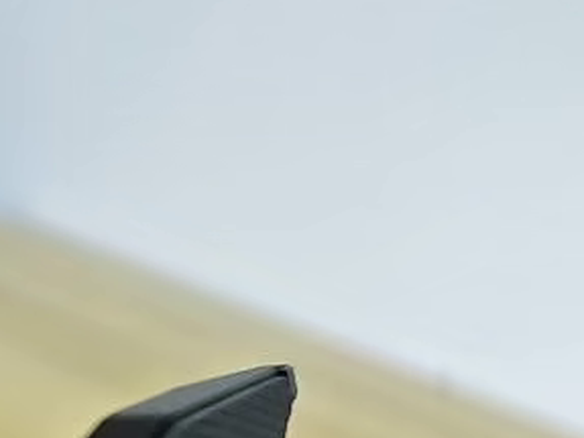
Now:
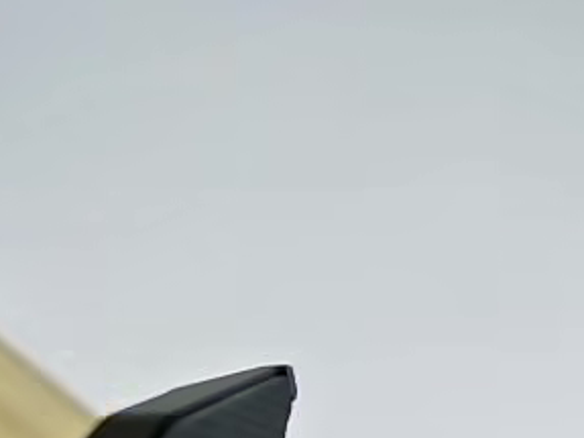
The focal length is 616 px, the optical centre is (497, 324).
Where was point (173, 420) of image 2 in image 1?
on the gripper
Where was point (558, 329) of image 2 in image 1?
out of view
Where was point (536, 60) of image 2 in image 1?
out of view
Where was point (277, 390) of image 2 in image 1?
on the gripper
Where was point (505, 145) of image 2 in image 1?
out of view
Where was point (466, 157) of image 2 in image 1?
out of view
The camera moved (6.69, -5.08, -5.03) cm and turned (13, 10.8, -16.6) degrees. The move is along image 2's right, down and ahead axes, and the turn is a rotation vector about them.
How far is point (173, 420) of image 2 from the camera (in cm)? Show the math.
Same point in image 1: it moves with the camera, so can't triangulate
Depth by eye ≈ 6.9 cm
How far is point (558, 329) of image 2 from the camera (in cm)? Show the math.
Same point in image 1: out of view, so can't triangulate
Depth by eye ≈ 66.7 cm
